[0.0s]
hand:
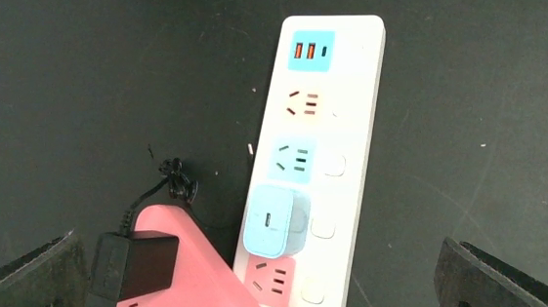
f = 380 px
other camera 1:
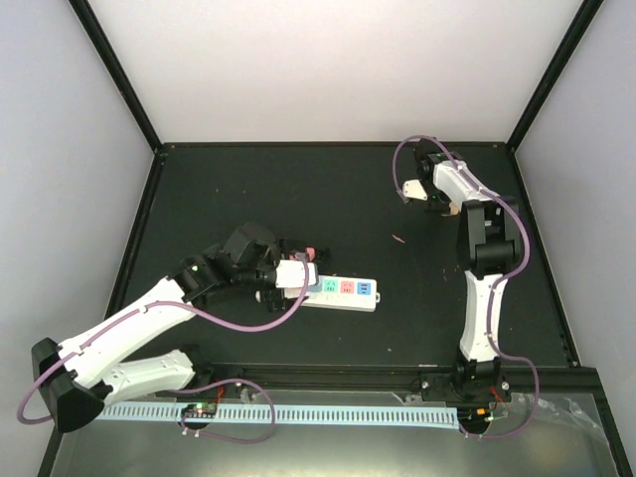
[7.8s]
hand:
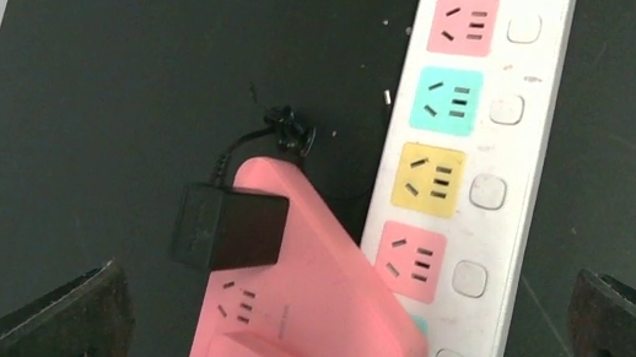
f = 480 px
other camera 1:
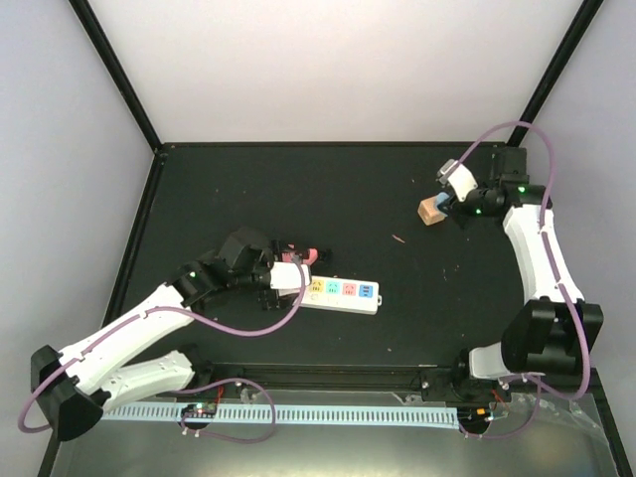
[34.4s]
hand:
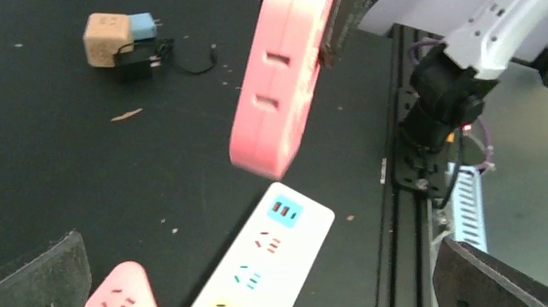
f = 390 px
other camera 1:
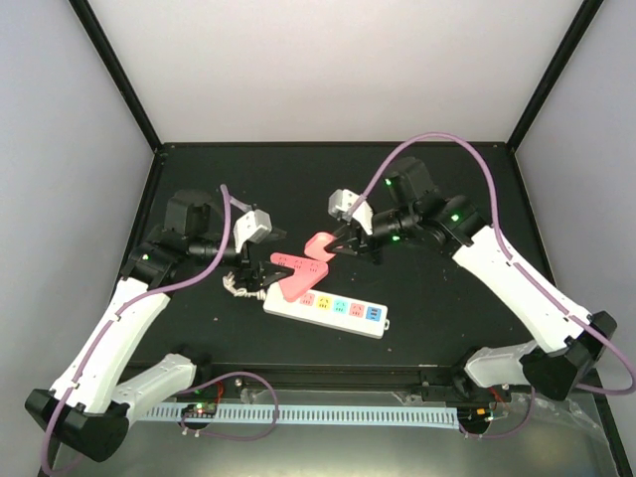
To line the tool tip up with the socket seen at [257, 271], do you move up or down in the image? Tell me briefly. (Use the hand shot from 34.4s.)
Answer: Should be down.
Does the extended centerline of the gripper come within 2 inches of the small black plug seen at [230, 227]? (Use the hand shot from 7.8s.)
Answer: no
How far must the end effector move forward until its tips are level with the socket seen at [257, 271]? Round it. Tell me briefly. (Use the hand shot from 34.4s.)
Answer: About 8 inches along the axis.
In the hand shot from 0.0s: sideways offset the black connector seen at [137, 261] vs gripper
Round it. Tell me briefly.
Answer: Looks like 3 inches left.
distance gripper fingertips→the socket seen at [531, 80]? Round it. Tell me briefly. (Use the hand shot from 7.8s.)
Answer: I'd put it at 7 inches.
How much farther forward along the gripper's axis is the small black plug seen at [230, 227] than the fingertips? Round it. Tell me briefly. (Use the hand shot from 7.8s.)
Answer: 4 inches forward.
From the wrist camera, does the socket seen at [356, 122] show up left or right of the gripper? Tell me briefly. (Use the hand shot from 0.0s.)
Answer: For the socket seen at [356, 122], it's right.
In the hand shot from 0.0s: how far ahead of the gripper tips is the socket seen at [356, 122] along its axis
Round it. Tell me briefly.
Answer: Approx. 7 inches.
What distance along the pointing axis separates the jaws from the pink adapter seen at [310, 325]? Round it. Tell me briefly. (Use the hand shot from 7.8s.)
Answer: It's 4 inches.
